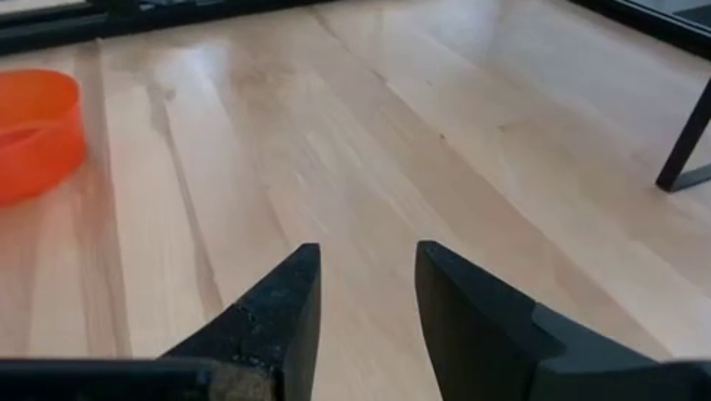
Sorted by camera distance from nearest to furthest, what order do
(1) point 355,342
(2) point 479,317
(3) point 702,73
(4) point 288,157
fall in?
(2) point 479,317, (1) point 355,342, (4) point 288,157, (3) point 702,73

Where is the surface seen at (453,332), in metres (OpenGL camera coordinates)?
(0.017, -0.023, -0.086)

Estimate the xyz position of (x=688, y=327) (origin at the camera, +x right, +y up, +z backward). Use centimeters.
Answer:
(15.7, -6.0, -24.1)

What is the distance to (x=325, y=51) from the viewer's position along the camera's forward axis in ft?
1.51

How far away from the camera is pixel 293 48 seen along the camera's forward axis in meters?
0.47

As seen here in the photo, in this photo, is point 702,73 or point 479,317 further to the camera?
point 702,73

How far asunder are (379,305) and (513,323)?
0.581 ft

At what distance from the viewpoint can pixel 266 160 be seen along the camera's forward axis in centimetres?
32.9

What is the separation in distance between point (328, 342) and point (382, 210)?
0.10 meters

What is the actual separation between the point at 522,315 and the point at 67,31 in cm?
53.5

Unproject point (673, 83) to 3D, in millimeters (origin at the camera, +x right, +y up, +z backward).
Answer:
(271, 100, -424)

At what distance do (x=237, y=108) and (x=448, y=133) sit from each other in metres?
0.17

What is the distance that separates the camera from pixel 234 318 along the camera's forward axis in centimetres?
6.8

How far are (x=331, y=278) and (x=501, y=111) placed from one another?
0.21 meters

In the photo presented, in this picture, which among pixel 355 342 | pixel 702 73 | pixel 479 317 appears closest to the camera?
pixel 479 317

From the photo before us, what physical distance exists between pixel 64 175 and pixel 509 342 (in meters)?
0.33

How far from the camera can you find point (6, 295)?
0.781 feet

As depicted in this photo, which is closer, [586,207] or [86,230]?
[86,230]

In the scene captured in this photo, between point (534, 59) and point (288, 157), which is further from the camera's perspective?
point (534, 59)

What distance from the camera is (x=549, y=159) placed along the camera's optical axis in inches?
13.31

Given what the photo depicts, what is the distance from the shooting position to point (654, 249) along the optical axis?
27.8 cm

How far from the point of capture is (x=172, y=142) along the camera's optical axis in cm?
34.3

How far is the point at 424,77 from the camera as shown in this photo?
1.392 ft
